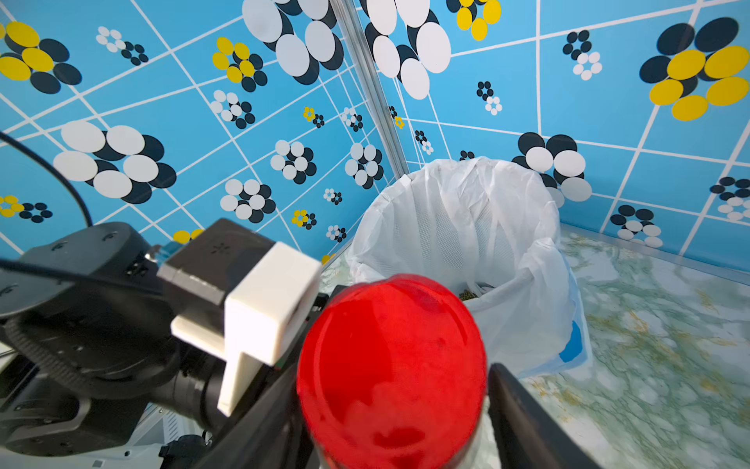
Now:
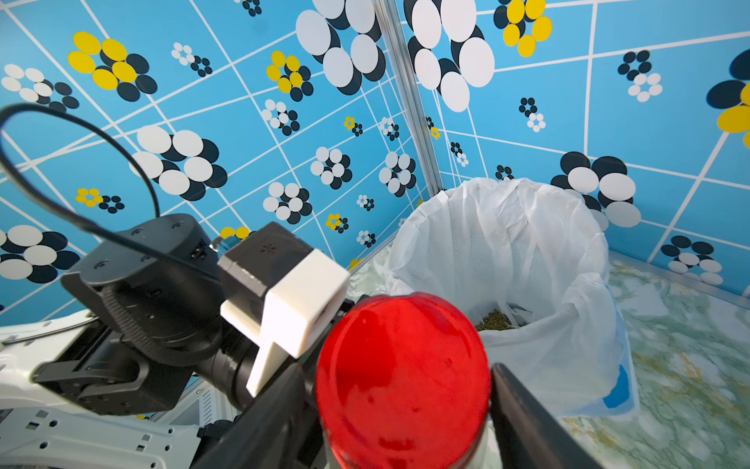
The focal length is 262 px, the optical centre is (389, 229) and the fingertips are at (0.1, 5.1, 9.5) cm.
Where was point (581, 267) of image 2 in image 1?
[536, 236]
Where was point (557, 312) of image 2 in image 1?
[515, 278]
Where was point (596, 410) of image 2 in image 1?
[554, 366]
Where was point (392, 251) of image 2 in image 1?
[356, 237]
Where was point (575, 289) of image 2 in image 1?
[530, 254]
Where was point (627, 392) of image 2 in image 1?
[581, 345]
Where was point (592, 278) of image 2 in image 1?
[545, 243]
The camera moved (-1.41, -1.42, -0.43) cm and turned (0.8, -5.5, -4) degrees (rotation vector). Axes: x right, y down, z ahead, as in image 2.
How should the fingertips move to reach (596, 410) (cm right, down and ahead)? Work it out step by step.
Same point in image 1: (554, 366)
Lens distortion: small, but non-square pixels can throw off triangulation
Estimated depth ≈ 21.7 cm
Right of the camera ≈ 17.1 cm
Down from the camera ≈ 14.1 cm
Offset = (right, down, depth) - fingertips = (17.1, 14.1, 21.7) - (0.1, 5.1, 9.5) = (17.0, 9.0, 12.2) cm
Is that point where the fingertips would close? no
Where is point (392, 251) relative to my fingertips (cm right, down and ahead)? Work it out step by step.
Same point in image 1: (356, 237)
Lens distortion: small, but non-square pixels can throw off triangulation
Estimated depth ≈ 34.5 cm
Right of the camera ≈ 0.4 cm
Down from the camera ≈ 2.6 cm
Offset = (right, down, depth) - fingertips = (0.4, 2.6, 34.5) - (0.1, 5.1, 9.5) = (0.3, -2.5, 25.0) cm
Is that point where the fingertips would close? no
